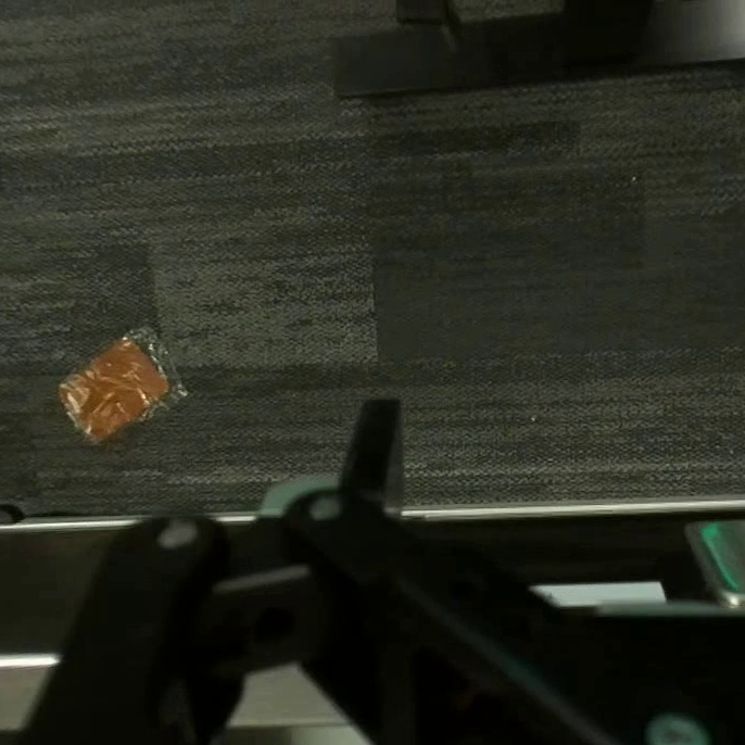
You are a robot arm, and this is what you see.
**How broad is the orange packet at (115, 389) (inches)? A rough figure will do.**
5 inches

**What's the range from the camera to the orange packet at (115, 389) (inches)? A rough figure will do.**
46 inches

